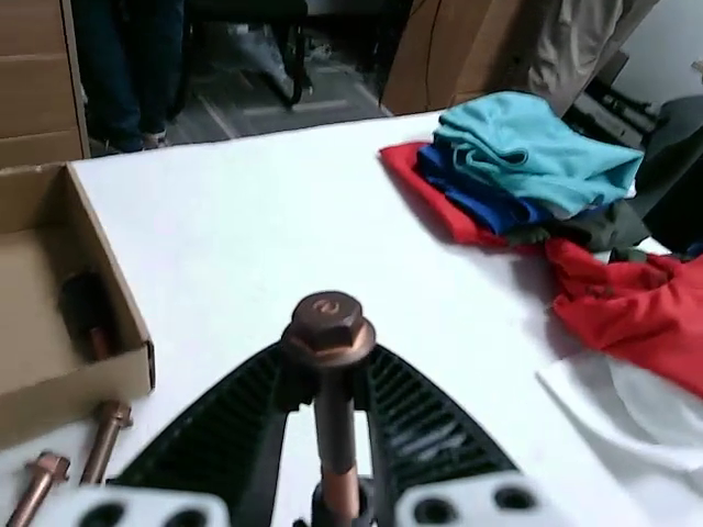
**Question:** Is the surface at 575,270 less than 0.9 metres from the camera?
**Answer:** yes

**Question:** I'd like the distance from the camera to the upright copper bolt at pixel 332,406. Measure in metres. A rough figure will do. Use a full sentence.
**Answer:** Along the camera's viewing axis, the upright copper bolt at pixel 332,406 is 0.12 metres out.

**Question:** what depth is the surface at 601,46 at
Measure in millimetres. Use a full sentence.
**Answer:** The estimated depth of the surface at 601,46 from the camera is 1819 millimetres.

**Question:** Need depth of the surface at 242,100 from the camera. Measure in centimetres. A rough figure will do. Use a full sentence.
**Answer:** From the lens, the surface at 242,100 is about 202 centimetres away.

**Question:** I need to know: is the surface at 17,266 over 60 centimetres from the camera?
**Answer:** no

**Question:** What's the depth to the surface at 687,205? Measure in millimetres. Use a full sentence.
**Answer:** The depth of the surface at 687,205 is 1386 millimetres.

